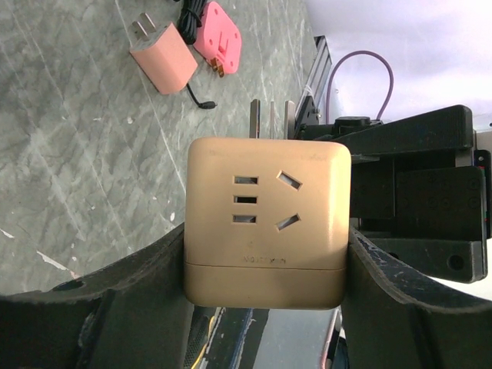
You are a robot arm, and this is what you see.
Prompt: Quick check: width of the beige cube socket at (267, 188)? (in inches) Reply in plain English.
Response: The real width of the beige cube socket at (267, 188) is roughly 2.2 in.

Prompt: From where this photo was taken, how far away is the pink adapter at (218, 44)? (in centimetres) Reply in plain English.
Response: The depth of the pink adapter at (218, 44) is 34.7 cm.

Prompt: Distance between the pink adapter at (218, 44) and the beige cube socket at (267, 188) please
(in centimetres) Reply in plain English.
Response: The direct distance between the pink adapter at (218, 44) and the beige cube socket at (267, 188) works out to 28.8 cm.

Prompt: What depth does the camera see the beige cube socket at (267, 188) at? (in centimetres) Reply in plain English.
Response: Relative to the camera, the beige cube socket at (267, 188) sits at a depth of 11.0 cm.

